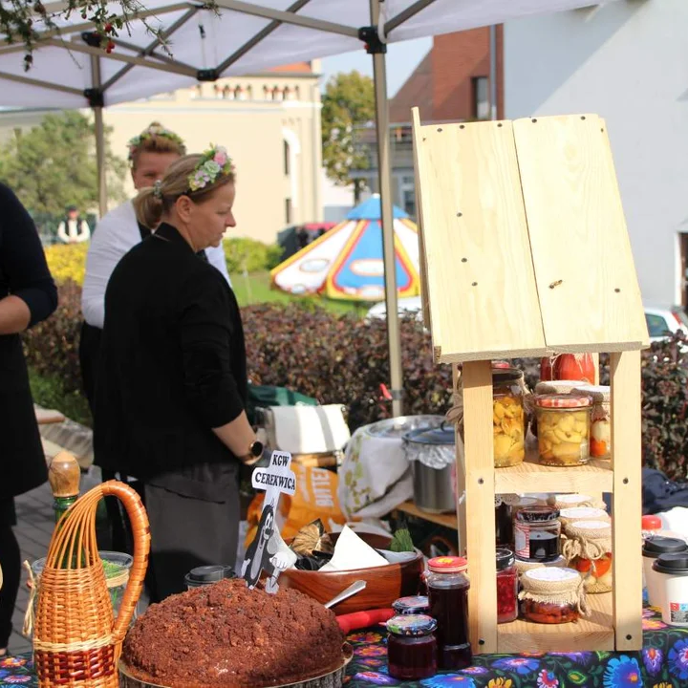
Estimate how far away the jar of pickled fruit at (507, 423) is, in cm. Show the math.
Endpoints: (508, 366), (510, 466)
Real size: about 19.8 cm
Size in pixels = sqrt((510 - 508)^2 + (466 - 366)^2) = 100 px
Focal length: about 1110 px
Distance = focal length * real size / size in pixels = 1110 * 19.8 / 100 = 219.8 cm
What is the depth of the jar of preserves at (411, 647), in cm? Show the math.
Endpoints: (411, 614), (411, 680)
Real size: about 12.1 cm
Size in pixels = 680 - 614 = 66 px
Distance = focal length * real size / size in pixels = 1110 * 12.1 / 66 = 203.5 cm
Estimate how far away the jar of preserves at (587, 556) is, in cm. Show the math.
Endpoints: (587, 519), (587, 592)
Real size: about 15.7 cm
Size in pixels = 592 - 519 = 73 px
Distance = focal length * real size / size in pixels = 1110 * 15.7 / 73 = 238.7 cm
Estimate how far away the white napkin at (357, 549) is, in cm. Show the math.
Endpoints: (326, 563), (389, 563)
Real size: about 13.8 cm
Size in pixels = 389 - 326 = 63 px
Distance = focal length * real size / size in pixels = 1110 * 13.8 / 63 = 243.1 cm
